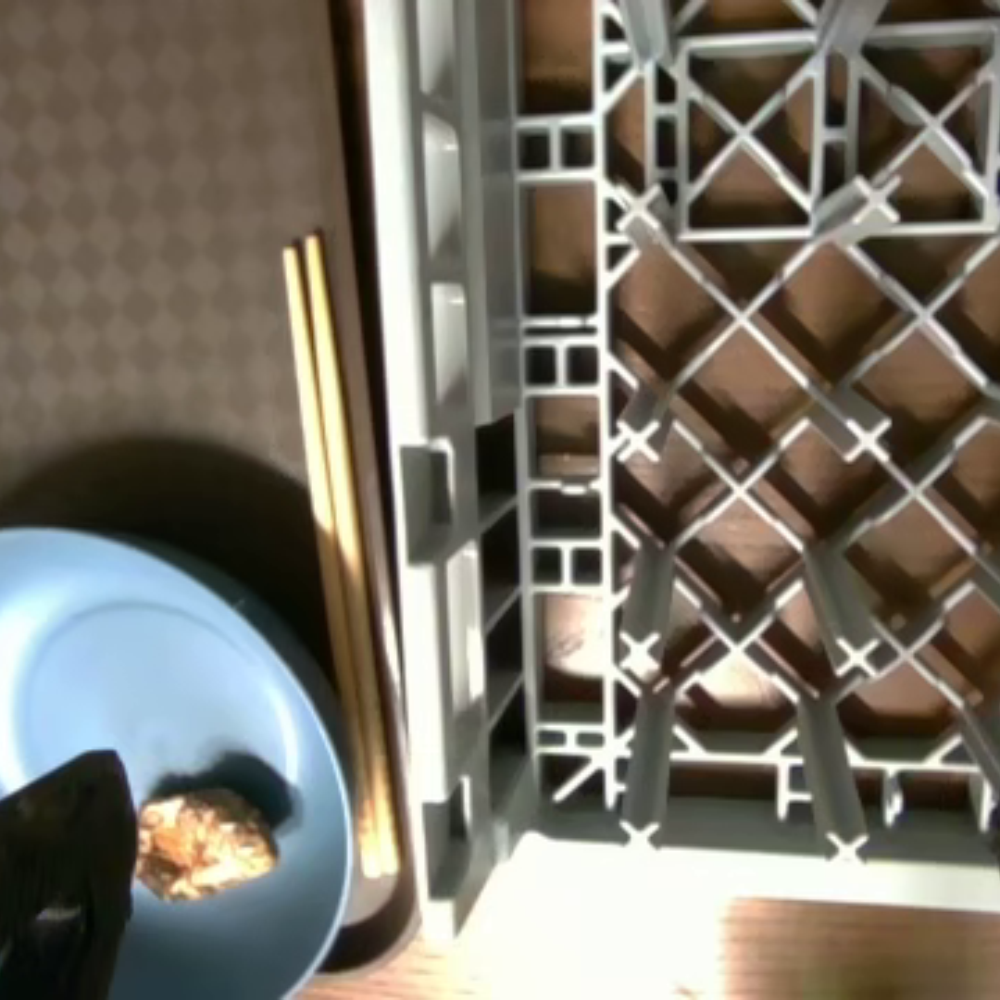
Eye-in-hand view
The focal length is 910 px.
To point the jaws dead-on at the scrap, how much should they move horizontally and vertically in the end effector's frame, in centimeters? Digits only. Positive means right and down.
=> (-13.8, 18.2)
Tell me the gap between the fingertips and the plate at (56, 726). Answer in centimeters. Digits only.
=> 34.6
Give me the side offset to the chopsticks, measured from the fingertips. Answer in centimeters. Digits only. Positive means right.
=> -8.7
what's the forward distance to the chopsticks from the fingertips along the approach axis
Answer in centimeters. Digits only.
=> 21.9
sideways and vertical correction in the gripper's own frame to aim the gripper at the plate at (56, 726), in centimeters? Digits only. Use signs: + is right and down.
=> (-21.1, 16.5)
